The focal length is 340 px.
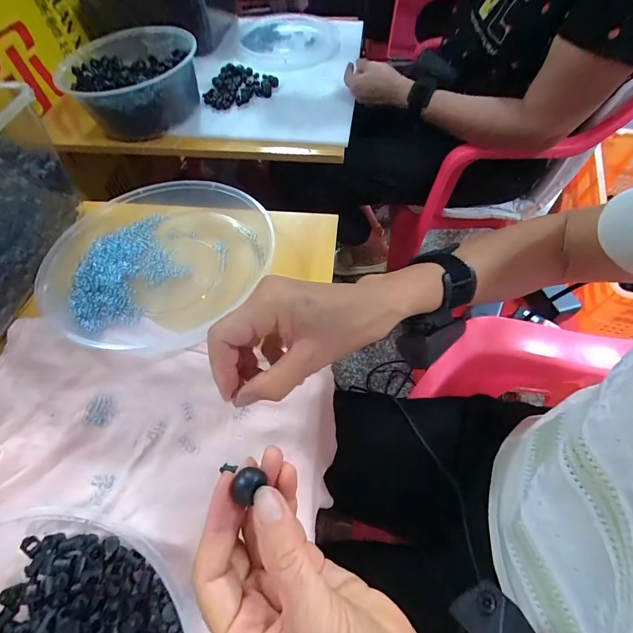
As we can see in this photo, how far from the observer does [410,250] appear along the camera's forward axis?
80.7 cm

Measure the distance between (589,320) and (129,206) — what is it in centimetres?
87.1

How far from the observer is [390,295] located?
0.242 meters

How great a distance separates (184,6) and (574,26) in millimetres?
678

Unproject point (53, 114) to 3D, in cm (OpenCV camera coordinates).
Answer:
(-52.1, -40.0, 65.7)

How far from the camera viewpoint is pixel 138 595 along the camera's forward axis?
8.88 inches

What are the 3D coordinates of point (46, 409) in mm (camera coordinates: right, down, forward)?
(-238, 82, 296)

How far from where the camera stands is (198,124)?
0.609 meters

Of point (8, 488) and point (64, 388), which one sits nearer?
point (8, 488)

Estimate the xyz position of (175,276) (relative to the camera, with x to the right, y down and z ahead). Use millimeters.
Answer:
(-154, -44, 365)

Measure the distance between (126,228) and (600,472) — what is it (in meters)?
0.498

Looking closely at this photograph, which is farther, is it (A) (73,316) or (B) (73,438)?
(A) (73,316)

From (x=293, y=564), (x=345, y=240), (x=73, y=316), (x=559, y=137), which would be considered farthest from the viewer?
(x=345, y=240)

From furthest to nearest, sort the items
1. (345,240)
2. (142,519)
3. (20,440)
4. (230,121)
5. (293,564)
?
(345,240)
(230,121)
(20,440)
(142,519)
(293,564)

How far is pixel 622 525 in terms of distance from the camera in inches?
8.28

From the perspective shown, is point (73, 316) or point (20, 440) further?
point (73, 316)

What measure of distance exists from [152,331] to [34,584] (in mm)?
200

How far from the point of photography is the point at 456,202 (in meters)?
0.676

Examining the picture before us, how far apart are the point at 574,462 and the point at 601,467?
0.015m

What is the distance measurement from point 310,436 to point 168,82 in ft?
1.900

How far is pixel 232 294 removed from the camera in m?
0.360

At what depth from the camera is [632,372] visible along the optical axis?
0.221m

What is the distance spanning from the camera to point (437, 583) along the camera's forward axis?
0.395 metres
